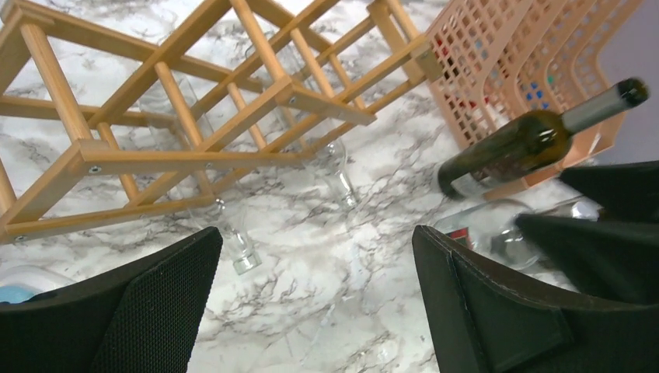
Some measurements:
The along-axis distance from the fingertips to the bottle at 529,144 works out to 22 cm.
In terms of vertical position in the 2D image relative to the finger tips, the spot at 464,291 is further down.
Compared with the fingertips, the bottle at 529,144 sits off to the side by 25 cm to the right.
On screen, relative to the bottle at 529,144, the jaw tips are lower.
